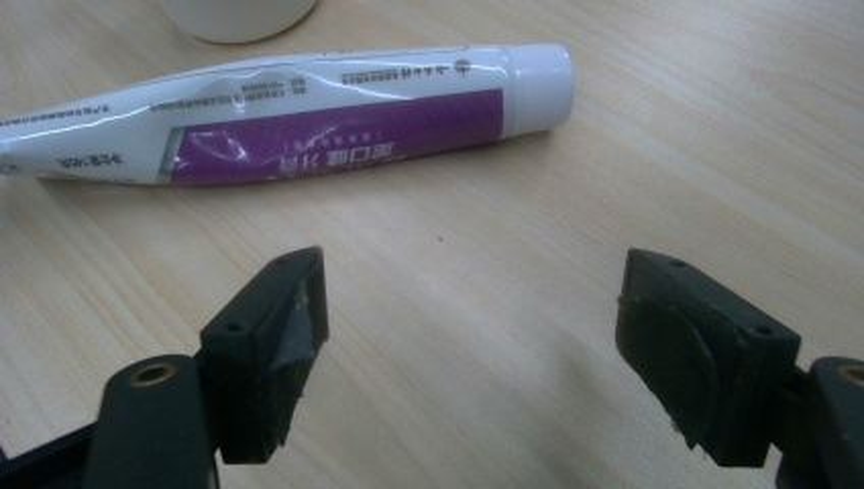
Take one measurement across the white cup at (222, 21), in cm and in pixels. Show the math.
Physical size ~ 5.2 cm
Edges: (174, 21), (296, 21)
Size in pixels = 296 - 174 = 122 px
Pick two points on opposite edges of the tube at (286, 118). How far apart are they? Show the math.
Physical size ~ 3.7 cm
Edges: (280, 59), (293, 176)
Size in pixels = sqrt((293 - 280)**2 + (176 - 59)**2) = 118 px
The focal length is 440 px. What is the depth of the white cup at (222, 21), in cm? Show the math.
Depth = focal length * physical size / size in pixels = 440 * 5.2 / 122 = 18.8 cm
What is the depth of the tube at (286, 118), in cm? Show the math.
Depth = focal length * physical size / size in pixels = 440 * 3.7 / 118 = 13.8 cm
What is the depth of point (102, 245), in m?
0.148
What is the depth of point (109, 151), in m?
0.134
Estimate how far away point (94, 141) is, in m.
0.132
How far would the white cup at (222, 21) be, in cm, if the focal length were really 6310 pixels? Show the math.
Depth = focal length * physical size / size in pixels = 6310 * 5.2 / 122 = 269.0 cm
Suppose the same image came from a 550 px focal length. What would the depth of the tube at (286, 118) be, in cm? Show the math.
Depth = focal length * physical size / size in pixels = 550 * 3.7 / 118 = 17.2 cm
